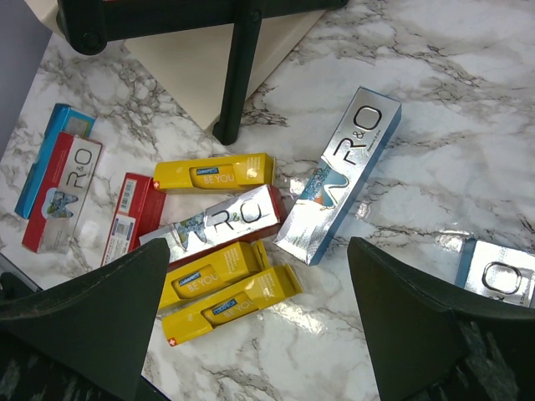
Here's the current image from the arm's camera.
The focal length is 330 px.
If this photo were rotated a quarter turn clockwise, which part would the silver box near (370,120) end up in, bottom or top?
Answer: bottom
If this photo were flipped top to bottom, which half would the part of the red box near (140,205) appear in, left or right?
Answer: left
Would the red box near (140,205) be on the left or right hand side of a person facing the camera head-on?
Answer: right
